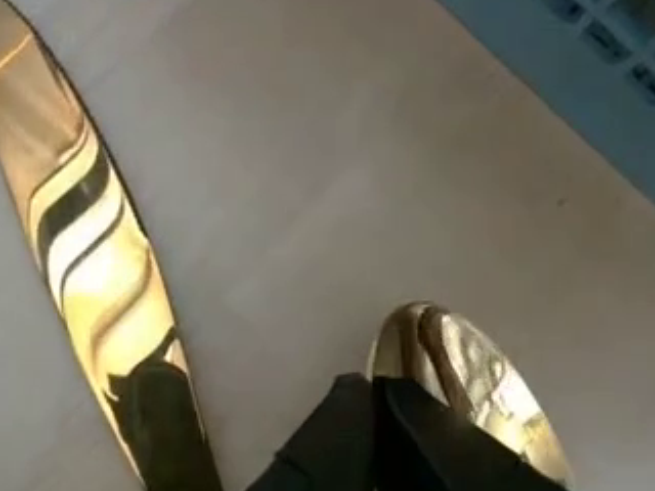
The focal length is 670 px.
Prompt: Using depth, how far is the spot at 482,391 from pixel 529,70? No need to be exact.
Response: 3 in

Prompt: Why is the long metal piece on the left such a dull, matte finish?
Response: It isn't matte; the piece on the left is shiny and reflective.

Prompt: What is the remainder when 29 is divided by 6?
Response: 5

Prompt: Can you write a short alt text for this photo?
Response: Two shiny metal objects lie on a plain surface beneath a robot gripper.

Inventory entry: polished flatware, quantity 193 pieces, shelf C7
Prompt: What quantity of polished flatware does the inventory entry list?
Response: 193 pieces

Prompt: Depth of the spot at 482,391 from the viewer? No need to be exact.
Response: 5 in

Prompt: In terms of depth, which comes first from the camera: the spot at 72,228 or pixel 529,70?
Response: the spot at 72,228

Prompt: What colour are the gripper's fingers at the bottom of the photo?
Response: Black

